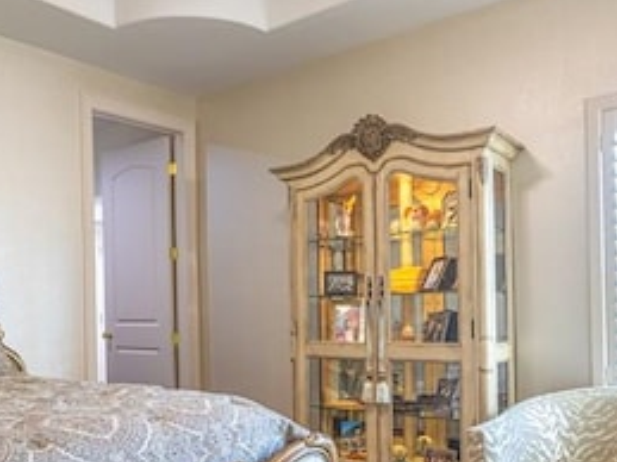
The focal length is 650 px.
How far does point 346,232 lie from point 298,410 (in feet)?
3.25

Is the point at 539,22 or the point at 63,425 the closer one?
the point at 63,425

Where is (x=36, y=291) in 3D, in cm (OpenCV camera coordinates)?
(-153, 35, 351)

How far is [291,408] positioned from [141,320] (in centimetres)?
130

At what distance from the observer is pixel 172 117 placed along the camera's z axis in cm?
446

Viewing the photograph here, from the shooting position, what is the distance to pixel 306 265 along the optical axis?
3.53m

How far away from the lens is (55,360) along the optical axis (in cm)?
354

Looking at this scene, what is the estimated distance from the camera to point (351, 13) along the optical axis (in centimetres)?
347

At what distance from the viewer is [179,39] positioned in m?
3.69

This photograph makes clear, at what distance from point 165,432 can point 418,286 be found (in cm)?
188

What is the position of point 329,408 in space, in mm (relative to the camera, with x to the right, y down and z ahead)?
(105, 964, 3444)

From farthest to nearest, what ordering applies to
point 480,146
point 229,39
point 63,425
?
point 229,39 → point 480,146 → point 63,425

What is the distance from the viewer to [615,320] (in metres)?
3.01

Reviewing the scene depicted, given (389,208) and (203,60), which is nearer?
(389,208)

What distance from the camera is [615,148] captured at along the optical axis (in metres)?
3.08

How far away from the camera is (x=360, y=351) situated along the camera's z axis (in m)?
3.30

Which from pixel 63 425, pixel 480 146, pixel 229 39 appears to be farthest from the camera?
pixel 229 39

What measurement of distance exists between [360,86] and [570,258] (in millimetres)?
1517

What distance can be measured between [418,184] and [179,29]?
1.52 metres

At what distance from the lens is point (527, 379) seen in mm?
3228

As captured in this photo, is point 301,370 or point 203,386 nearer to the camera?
point 301,370

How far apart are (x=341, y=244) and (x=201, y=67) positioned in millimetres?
1504

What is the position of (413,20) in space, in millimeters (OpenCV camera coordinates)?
(526, -1078, 3598)
